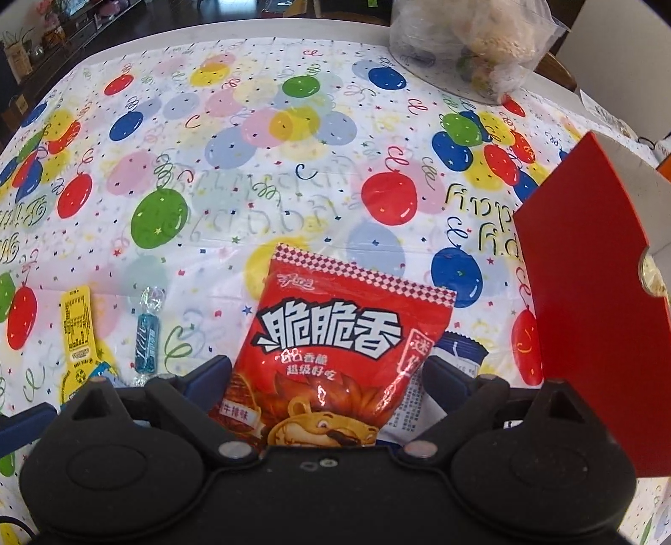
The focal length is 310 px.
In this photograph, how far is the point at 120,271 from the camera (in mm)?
175

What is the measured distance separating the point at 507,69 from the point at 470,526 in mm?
408

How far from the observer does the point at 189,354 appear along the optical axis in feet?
0.53

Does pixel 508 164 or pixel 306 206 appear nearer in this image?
pixel 306 206

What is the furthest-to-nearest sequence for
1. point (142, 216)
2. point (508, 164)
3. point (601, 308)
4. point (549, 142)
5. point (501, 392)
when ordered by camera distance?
point (549, 142)
point (508, 164)
point (142, 216)
point (601, 308)
point (501, 392)

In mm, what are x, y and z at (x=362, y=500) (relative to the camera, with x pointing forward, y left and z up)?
(44, -5, -39)

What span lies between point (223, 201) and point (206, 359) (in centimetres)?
10.9

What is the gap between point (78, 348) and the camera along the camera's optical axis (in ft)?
0.46

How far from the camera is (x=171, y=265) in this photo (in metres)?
0.18

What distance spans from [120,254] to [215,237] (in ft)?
0.24

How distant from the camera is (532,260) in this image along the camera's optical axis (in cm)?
20.7

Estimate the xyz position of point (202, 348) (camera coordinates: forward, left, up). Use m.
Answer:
(0.164, 0.075, -0.043)

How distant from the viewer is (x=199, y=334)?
167mm

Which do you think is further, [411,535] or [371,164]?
[371,164]

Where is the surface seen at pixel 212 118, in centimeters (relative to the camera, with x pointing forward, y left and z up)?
(24.6, 11.1, 14.1)

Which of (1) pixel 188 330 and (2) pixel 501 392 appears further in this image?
(1) pixel 188 330

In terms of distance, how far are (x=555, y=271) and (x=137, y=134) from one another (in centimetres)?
36.4

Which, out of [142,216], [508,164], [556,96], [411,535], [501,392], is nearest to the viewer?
[411,535]

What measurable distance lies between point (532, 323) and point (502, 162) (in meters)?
0.16

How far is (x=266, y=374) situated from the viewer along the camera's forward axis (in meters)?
0.13

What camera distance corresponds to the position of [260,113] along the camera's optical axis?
0.25m

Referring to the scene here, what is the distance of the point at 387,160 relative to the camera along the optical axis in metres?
0.24

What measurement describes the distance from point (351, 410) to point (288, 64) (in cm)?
34.8
